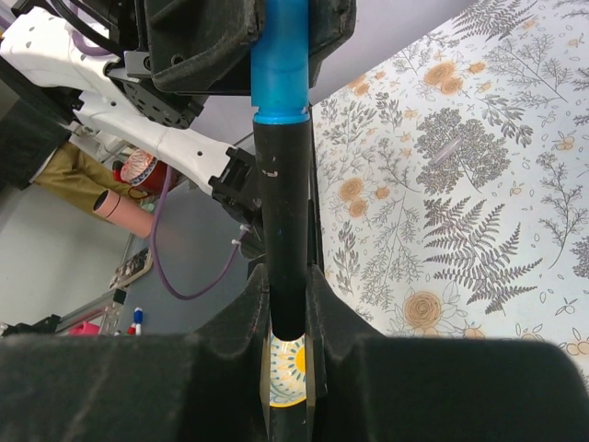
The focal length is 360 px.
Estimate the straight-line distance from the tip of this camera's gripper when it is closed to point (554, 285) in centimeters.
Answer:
28.3

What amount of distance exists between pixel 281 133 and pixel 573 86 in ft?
1.48

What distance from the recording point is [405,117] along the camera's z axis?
53.6 cm

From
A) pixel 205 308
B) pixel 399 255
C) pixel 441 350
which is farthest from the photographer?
pixel 205 308

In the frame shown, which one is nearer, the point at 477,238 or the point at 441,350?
the point at 441,350

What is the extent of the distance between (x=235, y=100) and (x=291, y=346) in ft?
1.75

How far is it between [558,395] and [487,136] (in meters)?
0.47

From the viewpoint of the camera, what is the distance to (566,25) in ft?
1.45

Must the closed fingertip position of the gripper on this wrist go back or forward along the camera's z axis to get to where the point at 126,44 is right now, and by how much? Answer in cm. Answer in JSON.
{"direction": "forward", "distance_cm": 10.7}

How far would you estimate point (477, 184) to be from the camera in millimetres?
408

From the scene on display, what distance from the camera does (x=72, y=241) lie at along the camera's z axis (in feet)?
7.44

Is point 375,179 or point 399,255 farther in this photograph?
point 375,179

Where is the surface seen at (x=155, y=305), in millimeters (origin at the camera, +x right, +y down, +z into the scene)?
(-272, 157, 705)

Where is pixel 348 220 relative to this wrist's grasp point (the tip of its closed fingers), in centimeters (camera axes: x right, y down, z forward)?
(7.6, -2.5, 35.3)

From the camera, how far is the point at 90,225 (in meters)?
2.40

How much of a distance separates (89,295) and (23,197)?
0.69 meters

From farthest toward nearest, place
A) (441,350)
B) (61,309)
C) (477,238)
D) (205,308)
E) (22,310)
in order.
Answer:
1. (61,309)
2. (22,310)
3. (205,308)
4. (477,238)
5. (441,350)

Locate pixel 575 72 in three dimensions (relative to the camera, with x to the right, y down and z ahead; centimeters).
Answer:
(31.6, -17.2, 40.2)

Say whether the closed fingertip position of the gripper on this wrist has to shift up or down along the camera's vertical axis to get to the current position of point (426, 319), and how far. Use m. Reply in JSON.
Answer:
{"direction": "down", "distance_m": 0.077}

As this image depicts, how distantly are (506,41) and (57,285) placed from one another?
2420 mm

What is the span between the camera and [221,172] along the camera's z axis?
46.8 centimetres

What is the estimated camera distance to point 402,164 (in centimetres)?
49.3

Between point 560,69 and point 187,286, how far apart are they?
642 millimetres

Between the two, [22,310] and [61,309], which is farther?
[61,309]

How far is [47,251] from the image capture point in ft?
6.97

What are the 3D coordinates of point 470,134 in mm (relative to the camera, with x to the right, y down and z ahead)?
(219, -112, 448)

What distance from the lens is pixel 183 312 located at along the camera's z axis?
0.64 m
